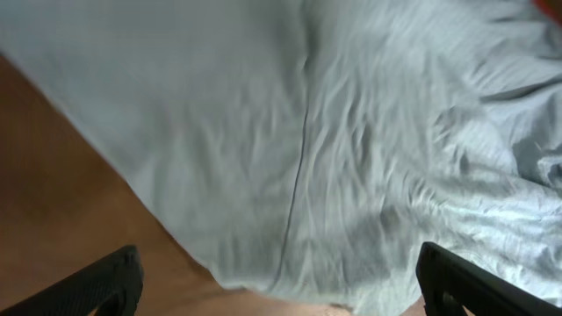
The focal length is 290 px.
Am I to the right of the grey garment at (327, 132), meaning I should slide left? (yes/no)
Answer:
no
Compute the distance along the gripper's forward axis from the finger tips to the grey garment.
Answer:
0.143 m
